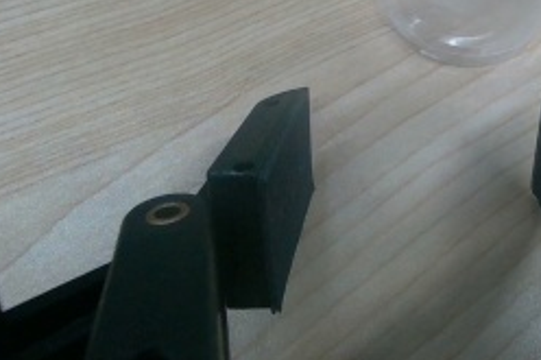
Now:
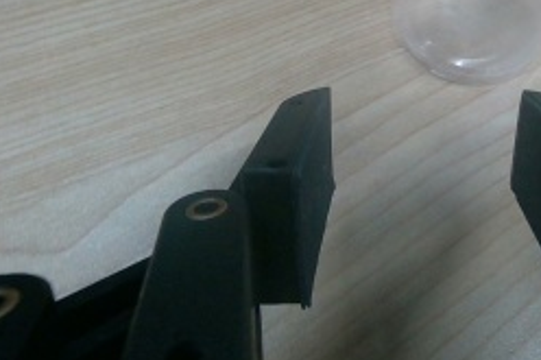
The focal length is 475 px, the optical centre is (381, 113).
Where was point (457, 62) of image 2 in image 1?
[449, 41]
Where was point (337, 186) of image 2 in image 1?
[316, 186]
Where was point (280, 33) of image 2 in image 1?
[250, 15]
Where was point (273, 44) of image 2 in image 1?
[242, 27]
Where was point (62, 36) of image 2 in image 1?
[0, 24]
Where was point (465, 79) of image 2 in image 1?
[459, 60]
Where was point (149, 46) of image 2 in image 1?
[101, 34]
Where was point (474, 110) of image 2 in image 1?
[470, 94]
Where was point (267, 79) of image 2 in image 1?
[235, 67]
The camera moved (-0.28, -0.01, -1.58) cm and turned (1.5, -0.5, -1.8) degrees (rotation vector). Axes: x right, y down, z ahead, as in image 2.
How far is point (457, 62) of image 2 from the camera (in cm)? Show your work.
Match in image 1: (449, 41)
Lens distortion: small
Corrected for the turn = (449, 41) rotated by (-1.5, 0.5, 1.8) degrees = (455, 56)
Disparity in y = 56 - 62 = -6 px, too small to triangulate
Estimated depth ≈ 14.6 cm
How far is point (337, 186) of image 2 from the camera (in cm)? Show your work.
Match in image 1: (316, 186)
Lens distortion: small
Corrected for the turn = (316, 186) rotated by (-1.5, 0.5, 1.8) degrees = (317, 197)
Disparity in x = 317 - 337 = -20 px
Pixels from centre = 317 - 381 = -64 px
Depth = (focal length · move right - pixels from centre · move ahead) / disparity = (475 · (-0.28) - (-64) · (-1.58)) / (-20) = (-133 - 101.12) / (-20) = -234.12 / (-20) = 11.7 cm
